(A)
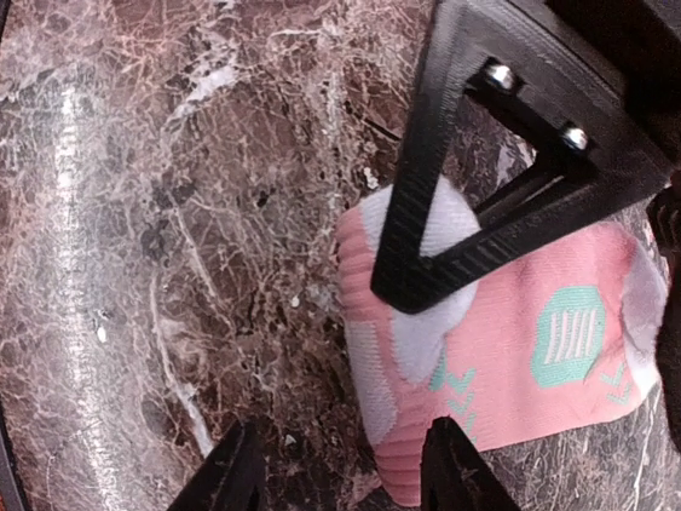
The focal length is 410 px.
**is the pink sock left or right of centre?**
right

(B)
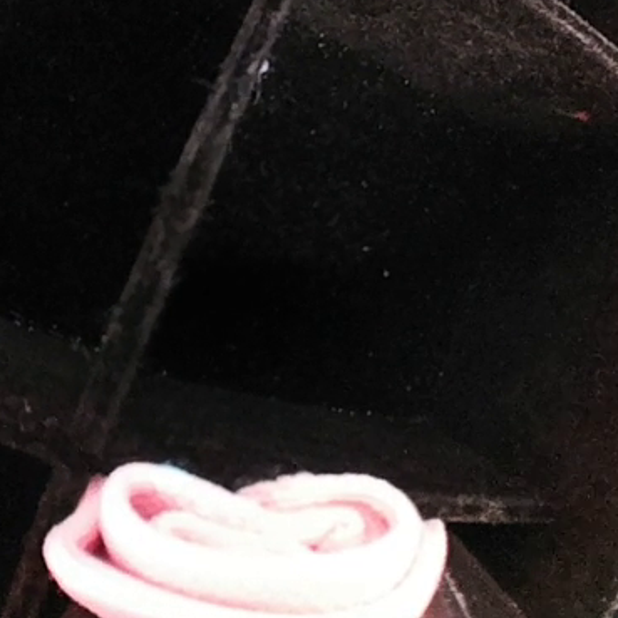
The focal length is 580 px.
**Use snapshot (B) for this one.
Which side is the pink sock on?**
left

